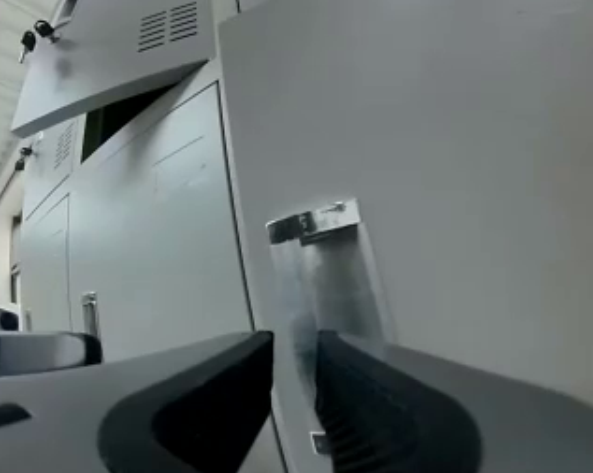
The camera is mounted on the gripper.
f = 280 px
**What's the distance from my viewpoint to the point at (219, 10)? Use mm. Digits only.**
225

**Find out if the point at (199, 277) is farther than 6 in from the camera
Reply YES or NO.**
YES

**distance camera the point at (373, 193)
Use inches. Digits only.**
5.5

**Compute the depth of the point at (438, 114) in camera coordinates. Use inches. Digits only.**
5.0

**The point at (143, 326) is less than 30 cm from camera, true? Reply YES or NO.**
YES

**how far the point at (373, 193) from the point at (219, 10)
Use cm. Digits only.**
25.1

